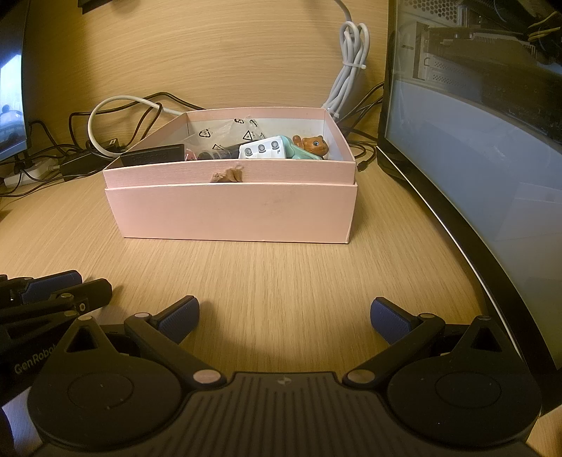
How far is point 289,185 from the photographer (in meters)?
0.172

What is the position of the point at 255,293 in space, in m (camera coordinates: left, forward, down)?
(0.017, 0.167, 0.035)

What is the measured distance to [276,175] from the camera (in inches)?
6.71

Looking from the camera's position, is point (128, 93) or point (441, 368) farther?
point (128, 93)

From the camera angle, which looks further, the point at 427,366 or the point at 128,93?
the point at 128,93

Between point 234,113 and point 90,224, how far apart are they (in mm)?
228

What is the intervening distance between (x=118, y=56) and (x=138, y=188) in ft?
1.110

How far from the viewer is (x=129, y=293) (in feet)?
0.535

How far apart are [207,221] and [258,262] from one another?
50 mm

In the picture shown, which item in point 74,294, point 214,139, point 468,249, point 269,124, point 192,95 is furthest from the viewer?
point 192,95

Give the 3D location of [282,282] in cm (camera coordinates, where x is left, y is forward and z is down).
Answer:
(0.0, 17.4, 2.9)

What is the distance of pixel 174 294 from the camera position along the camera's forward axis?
6.46 inches

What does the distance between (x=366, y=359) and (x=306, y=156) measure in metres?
0.212

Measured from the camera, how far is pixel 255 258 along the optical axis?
0.192 meters

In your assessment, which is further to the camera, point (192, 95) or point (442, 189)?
point (192, 95)

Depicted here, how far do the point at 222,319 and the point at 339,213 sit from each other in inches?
4.22

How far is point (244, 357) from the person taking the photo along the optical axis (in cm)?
13.1

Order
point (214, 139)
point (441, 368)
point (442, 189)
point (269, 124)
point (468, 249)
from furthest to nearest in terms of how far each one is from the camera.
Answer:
point (269, 124) > point (214, 139) > point (442, 189) > point (468, 249) > point (441, 368)

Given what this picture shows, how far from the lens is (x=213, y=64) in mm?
327

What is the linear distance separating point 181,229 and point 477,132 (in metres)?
0.240

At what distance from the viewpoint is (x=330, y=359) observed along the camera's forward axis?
0.130 meters

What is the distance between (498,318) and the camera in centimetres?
11.7

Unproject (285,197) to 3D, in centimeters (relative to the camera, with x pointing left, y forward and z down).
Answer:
(-0.2, 17.8, -2.8)
